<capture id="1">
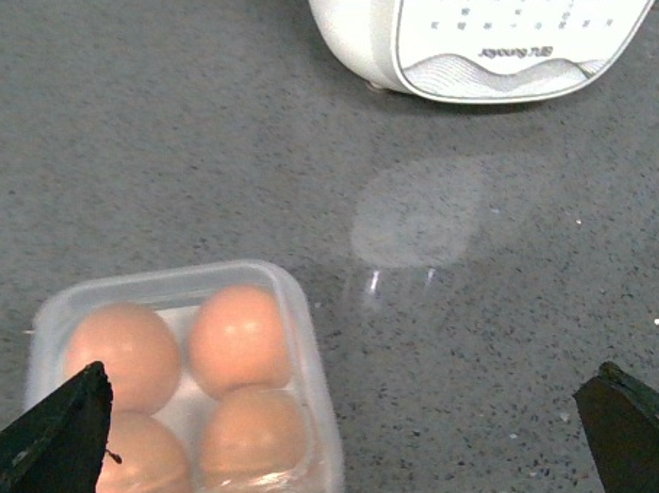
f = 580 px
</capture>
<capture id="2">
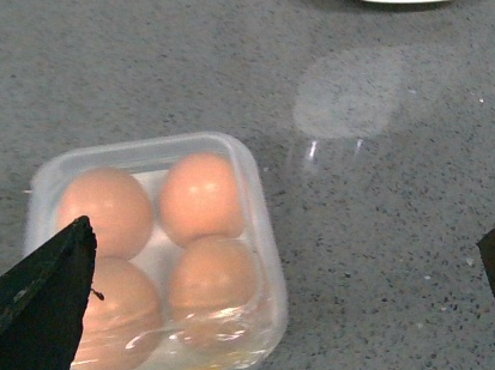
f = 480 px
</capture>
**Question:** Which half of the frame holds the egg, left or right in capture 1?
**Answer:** Left

